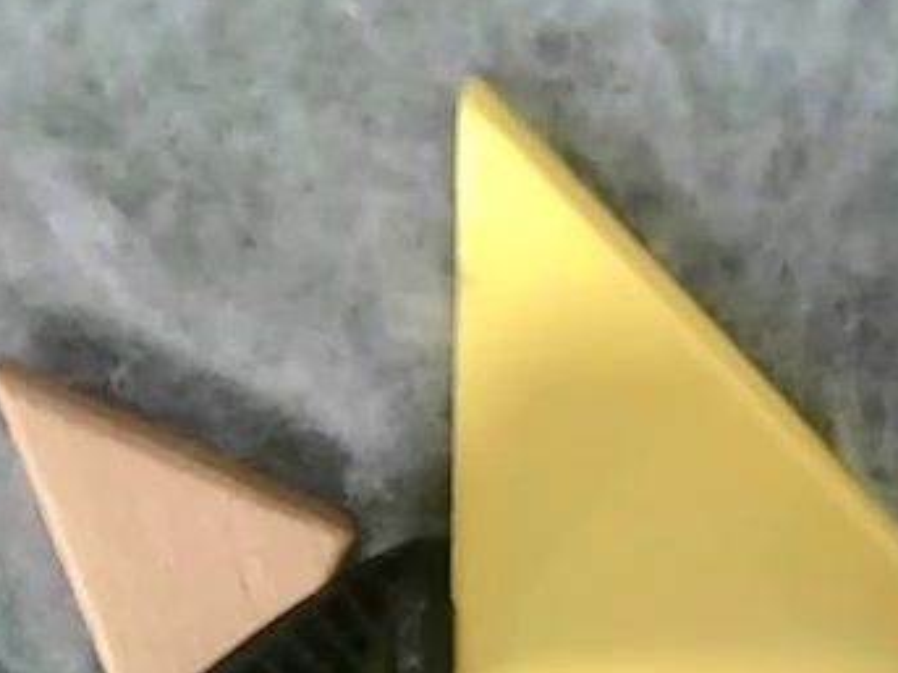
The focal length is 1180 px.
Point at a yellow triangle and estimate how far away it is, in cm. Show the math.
Location: (682, 593)
Edges: (454, 516), (894, 523)
Size in pixels = √((894 - 454)² + (523 - 516)²) = 440 px
Physical size ≈ 4.0 cm
Depth = focal length · physical size / size in pixels = 1180 · 4.0 / 440 = 10.7 cm
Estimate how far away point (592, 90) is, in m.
0.09
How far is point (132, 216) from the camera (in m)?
0.10
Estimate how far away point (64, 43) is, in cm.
9.2
